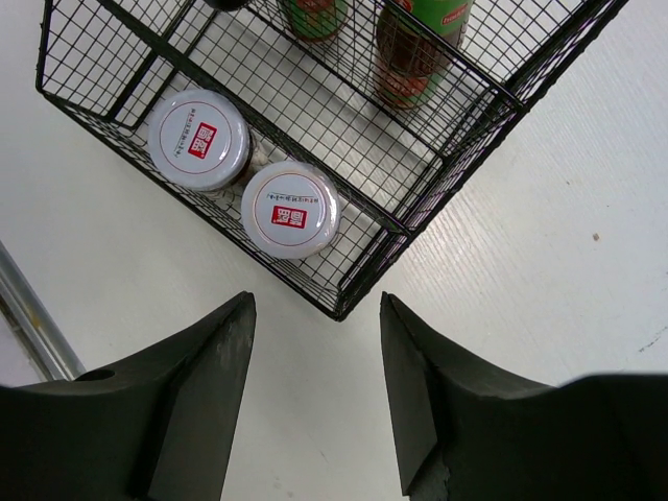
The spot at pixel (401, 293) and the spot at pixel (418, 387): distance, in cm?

Approximately 29.5 cm

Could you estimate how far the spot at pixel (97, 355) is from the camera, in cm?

Approximately 40.0 cm

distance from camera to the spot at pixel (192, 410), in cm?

Approximately 8.5 cm

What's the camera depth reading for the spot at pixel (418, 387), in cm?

Approximately 8.6 cm

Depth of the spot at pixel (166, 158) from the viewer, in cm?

Approximately 24.9 cm

